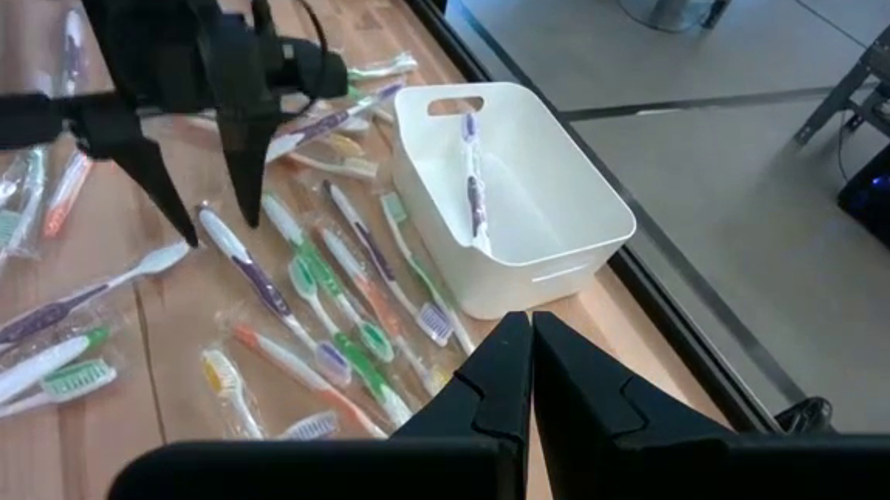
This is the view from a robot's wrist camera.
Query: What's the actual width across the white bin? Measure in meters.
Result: 0.15 m
